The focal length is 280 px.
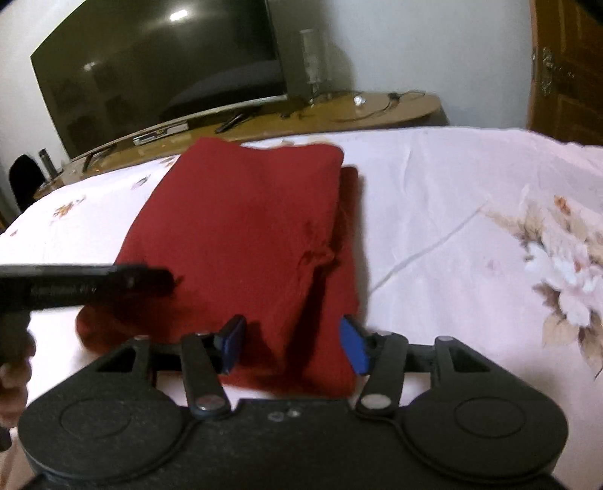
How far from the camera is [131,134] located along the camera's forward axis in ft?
3.000

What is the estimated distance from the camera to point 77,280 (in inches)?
4.10

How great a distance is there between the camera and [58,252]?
337mm

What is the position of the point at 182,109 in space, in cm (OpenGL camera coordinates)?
(-39.0, 50.4, -82.5)

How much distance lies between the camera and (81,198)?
1.530 ft

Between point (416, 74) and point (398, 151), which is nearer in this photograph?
point (398, 151)

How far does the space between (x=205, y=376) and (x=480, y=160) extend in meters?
0.393

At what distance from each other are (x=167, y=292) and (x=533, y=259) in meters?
0.292

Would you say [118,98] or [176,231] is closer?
[176,231]

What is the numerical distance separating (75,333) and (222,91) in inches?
32.44

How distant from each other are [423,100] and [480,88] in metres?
0.315

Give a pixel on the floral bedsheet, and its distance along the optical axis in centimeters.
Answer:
[453,210], 24.6 centimeters

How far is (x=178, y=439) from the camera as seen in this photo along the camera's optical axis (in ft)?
0.141

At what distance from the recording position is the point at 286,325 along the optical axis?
0.428ft

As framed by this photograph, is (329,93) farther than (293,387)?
Yes

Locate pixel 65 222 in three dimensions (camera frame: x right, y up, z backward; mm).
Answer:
(-446, 61, -406)

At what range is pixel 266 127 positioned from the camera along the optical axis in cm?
74.0

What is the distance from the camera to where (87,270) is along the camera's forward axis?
114 millimetres
